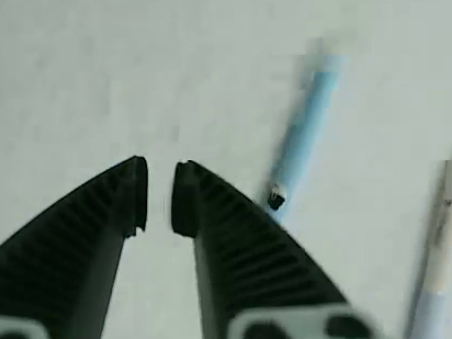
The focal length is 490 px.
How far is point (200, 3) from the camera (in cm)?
24.6
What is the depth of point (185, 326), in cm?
27.2
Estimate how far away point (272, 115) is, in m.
0.260
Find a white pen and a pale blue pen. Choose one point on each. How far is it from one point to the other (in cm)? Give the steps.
White pen: at (439, 251), depth ≈ 27.8 cm
Pale blue pen: at (303, 131), depth ≈ 26.1 cm
Offset in the image plane ≈ 10.5 cm
Depth offset = 27.8 − 26.1 = 1.7 cm
Total distance = √(offset in the image plane² + depth offset²) = √(10.5² + 1.7²) = 10.6 cm
